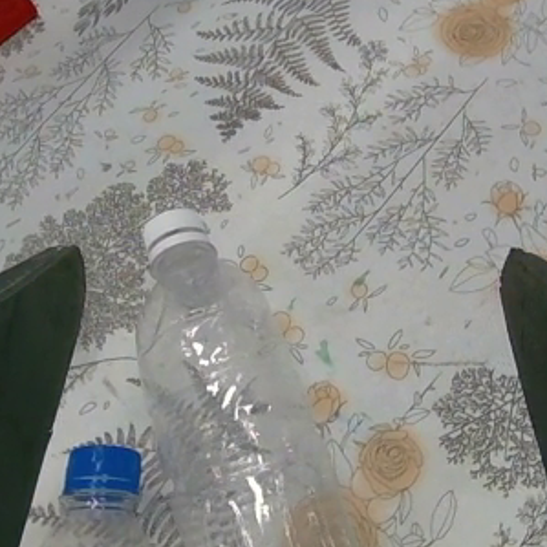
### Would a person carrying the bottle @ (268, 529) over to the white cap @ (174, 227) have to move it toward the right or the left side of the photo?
left

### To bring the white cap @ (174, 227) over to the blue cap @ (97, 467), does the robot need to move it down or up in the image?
down

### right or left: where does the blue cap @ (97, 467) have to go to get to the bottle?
right

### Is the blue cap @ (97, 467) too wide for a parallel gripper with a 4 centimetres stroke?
no

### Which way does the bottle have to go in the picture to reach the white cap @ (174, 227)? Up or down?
up

